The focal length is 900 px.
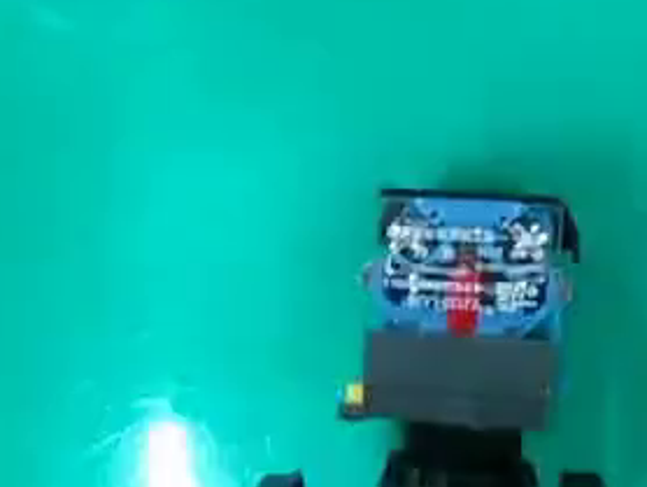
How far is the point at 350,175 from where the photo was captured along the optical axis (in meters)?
0.188

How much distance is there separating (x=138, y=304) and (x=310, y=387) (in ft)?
0.136

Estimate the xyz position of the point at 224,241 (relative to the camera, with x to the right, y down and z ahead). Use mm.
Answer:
(-20, -1, 196)

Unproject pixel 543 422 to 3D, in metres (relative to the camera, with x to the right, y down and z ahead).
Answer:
(0.037, 0.030, 0.149)

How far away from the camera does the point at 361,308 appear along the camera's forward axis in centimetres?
18.7

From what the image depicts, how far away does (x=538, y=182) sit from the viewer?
17.6cm

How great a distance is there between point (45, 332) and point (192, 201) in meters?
0.043

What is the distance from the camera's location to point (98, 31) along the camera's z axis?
8.10 inches

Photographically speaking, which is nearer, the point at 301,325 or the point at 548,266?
the point at 548,266

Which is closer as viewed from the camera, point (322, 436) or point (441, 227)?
point (441, 227)

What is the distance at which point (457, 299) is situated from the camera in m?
0.153

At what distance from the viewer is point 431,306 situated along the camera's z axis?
15.5 centimetres

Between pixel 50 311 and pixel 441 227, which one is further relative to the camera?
pixel 50 311

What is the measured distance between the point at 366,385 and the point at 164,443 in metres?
0.060

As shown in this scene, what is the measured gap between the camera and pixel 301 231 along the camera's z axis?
7.51 inches

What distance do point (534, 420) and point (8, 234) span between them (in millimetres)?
124

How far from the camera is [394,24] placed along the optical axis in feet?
0.608

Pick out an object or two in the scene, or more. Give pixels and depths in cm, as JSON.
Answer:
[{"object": "green tray", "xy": [45, 96], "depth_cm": 20.9}]
